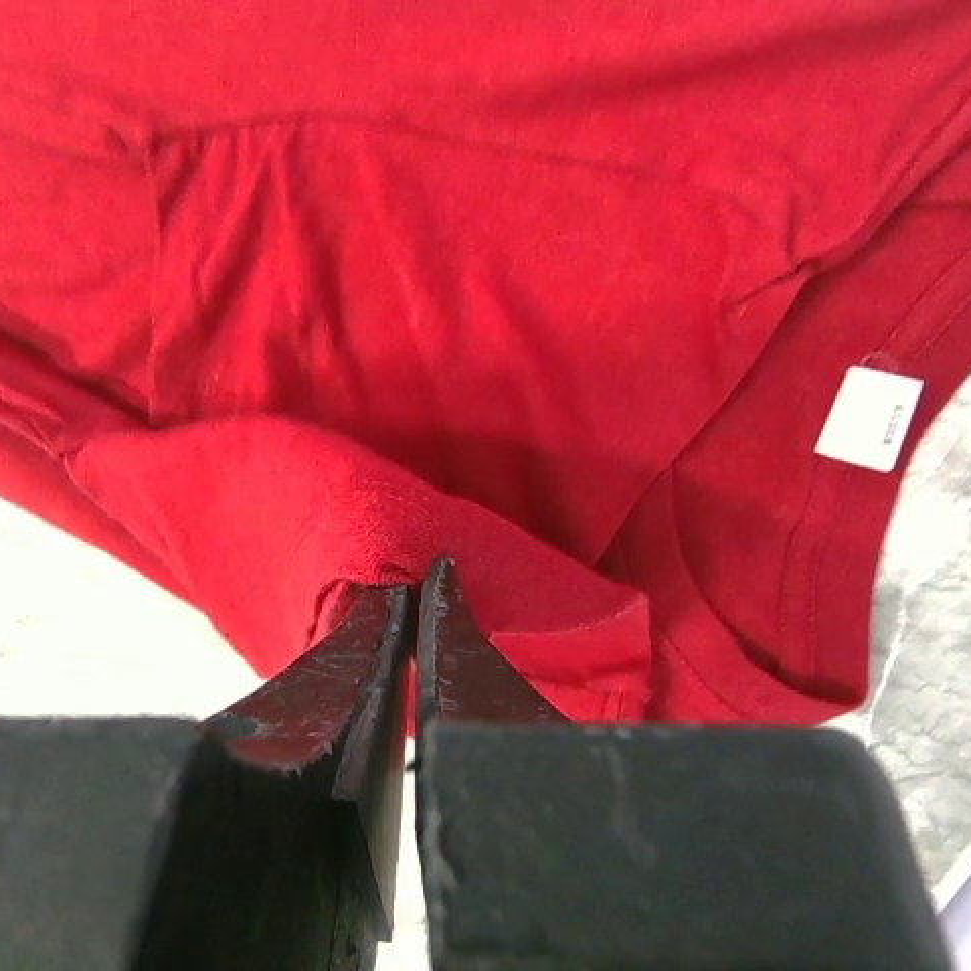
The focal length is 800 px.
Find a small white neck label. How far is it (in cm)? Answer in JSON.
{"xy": [872, 409], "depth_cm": 21.9}
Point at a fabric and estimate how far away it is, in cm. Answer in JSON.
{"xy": [302, 302], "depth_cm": 26.3}
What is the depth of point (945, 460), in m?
0.231
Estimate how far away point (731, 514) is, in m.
0.245
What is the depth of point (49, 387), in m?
0.301
